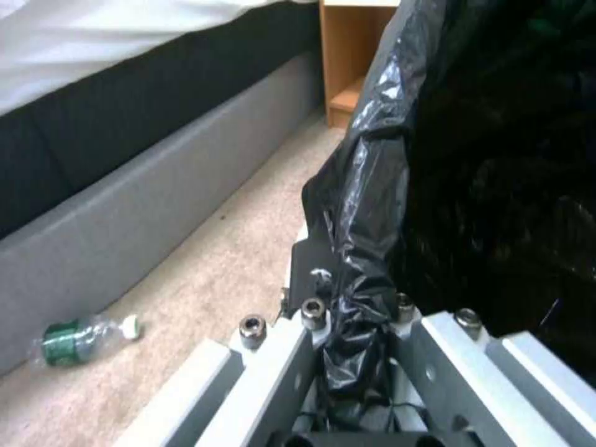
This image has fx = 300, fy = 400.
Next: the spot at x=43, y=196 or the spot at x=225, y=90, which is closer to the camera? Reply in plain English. The spot at x=43, y=196 is closest.
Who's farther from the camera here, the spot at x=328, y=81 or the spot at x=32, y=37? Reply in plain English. The spot at x=328, y=81 lies farther out.
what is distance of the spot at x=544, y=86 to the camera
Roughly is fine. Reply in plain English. It's 158 mm away.
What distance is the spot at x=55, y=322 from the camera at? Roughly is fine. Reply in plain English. Estimated at 543 mm.
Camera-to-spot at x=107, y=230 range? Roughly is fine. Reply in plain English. It's 553 mm away.
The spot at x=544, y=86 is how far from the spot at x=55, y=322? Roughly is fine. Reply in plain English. It's about 716 mm.
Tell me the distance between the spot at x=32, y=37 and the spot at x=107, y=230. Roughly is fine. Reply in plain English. 247 mm
